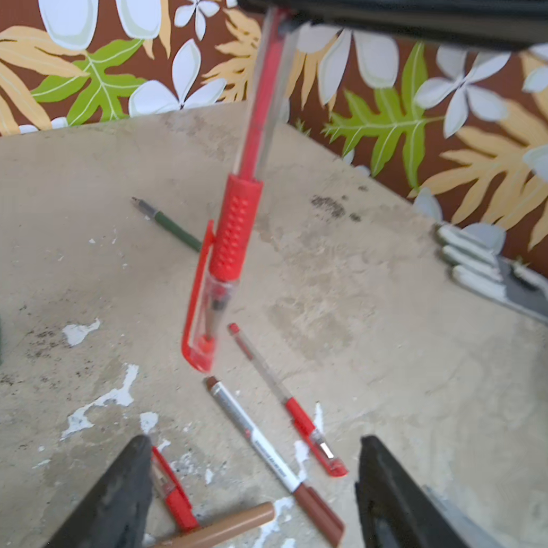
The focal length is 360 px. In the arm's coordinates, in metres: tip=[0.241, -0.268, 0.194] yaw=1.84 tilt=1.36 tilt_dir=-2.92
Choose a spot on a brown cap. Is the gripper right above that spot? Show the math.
Brown cap: at (325, 519)
Where the gripper would land: below the picture
Gap right in the picture ≈ 0.090 m
Gap up in the picture ≈ 0.041 m
Picture right, in the arm's axes = (cos(yaw), sin(yaw)) = (cos(1.84), sin(1.84)) = (-0.266, 0.964)
Picture up, in the arm's axes = (-sin(yaw), cos(yaw)) = (-0.964, -0.266)
Move = gap right * picture right + gap up * picture up = 0.090 * (-0.266, 0.964) + 0.041 * (-0.964, -0.266) = (-0.063, 0.076) m
New position = tip + move = (0.241, -0.268) + (-0.063, 0.076) = (0.178, -0.192) m
Length of the move = sqrt((-0.063)^2 + 0.076^2) = 0.099 m
Lined up (within 0.02 m)? 0.099 >= 0.02, so no
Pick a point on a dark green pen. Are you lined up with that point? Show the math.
Dark green pen: at (145, 207)
Where the gripper would land: below the picture
Gap right in the picture ≈ -0.100 m
Gap up in the picture ≈ 0.330 m
Picture right, in the arm's axes = (cos(yaw), sin(yaw)) = (cos(1.84), sin(1.84)) = (-0.266, 0.964)
Picture up, in the arm's axes = (-sin(yaw), cos(yaw)) = (-0.964, -0.266)
Move = gap right * picture right + gap up * picture up = -0.100 * (-0.266, 0.964) + 0.330 * (-0.964, -0.266) = (-0.292, -0.184) m
New position = tip + move = (0.241, -0.268) + (-0.292, -0.184) = (-0.051, -0.452) m
Length of the move = sqrt((-0.292)^2 + (-0.184)^2) = 0.345 m
Lined up (within 0.02 m)? 0.345 >= 0.02, so no
